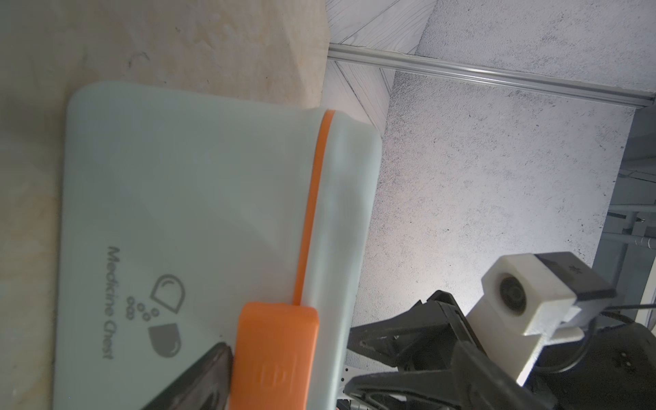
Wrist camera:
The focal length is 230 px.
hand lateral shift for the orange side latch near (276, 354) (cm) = 2 left
